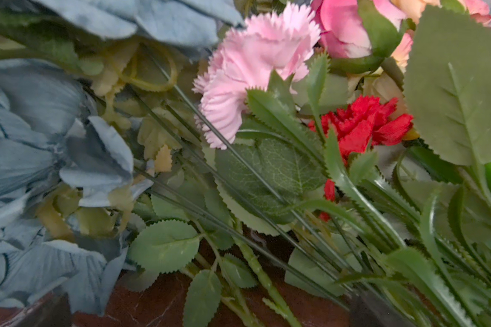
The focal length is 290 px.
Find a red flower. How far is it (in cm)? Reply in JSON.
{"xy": [361, 123], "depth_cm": 13.7}
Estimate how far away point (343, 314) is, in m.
0.17
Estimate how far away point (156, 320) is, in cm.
17.1
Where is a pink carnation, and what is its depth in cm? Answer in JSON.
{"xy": [262, 49], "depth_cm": 11.7}
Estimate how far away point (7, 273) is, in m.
0.14
